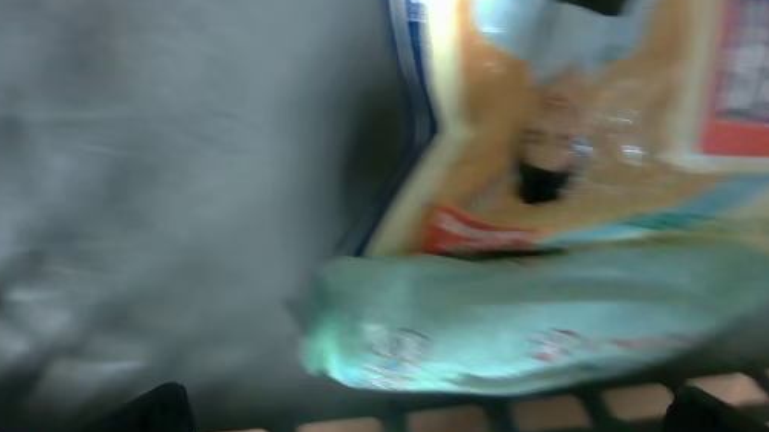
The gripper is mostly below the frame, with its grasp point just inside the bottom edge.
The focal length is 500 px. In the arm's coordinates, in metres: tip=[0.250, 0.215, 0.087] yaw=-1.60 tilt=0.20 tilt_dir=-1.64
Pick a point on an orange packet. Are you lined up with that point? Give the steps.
Orange packet: pixel (622, 130)
Where the gripper would land: (402, 346)
Offset right in the picture ≈ 0.047 m
Offset up in the picture ≈ 0.047 m
Picture right, in the arm's axes = (cos(yaw), sin(yaw)) = (cos(-1.60), sin(-1.60)) = (-0.029, -1.000)
Picture up, in the arm's axes = (-sin(yaw), cos(yaw)) = (1.000, -0.029)
Move = offset right × picture right + offset up × picture up = 0.047 × (-0.029, -1.000) + 0.047 × (1.000, -0.029) = (0.046, -0.048) m
New position = tip + move = (0.250, 0.215) + (0.046, -0.048) = (0.296, 0.167) m
Distance to move = √(0.046² + (-0.048)²) = 0.066 m
Lined up (within 0.02 m)? 0.066 ≥ 0.02, so no
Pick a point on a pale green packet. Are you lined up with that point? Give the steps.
Pale green packet: pixel (575, 322)
Where the gripper would land: (402, 346)
Offset right in the picture ≈ 0.041 m
Offset up in the picture ≈ 0.002 m
Picture right, in the arm's axes = (cos(yaw), sin(yaw)) = (cos(-1.60), sin(-1.60)) = (-0.029, -1.000)
Picture up, in the arm's axes = (-sin(yaw), cos(yaw)) = (1.000, -0.029)
Move = offset right × picture right + offset up × picture up = 0.041 × (-0.029, -1.000) + 0.002 × (1.000, -0.029) = (0.001, -0.041) m
New position = tip + move = (0.250, 0.215) + (0.001, -0.041) = (0.251, 0.174) m
Distance to move = √(0.001² + (-0.041)²) = 0.041 m
Lined up (within 0.02 m)? 0.041 ≥ 0.02, so no
